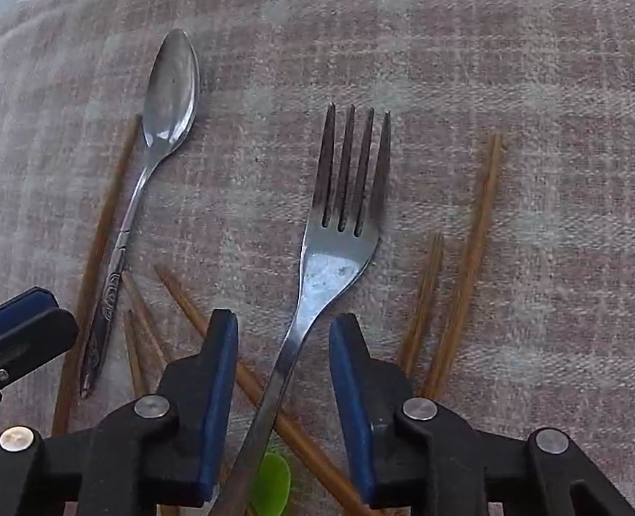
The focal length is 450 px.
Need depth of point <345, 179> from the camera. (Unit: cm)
About 13.7 cm.
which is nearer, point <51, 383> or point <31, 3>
Point <51, 383>.
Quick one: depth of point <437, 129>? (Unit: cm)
About 12.6 cm.
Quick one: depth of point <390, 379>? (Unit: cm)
About 9.3 cm.
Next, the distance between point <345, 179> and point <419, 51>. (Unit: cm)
About 4.8 cm.
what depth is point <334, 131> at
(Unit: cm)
About 13.9 cm.
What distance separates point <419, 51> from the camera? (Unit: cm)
About 12.9 cm.
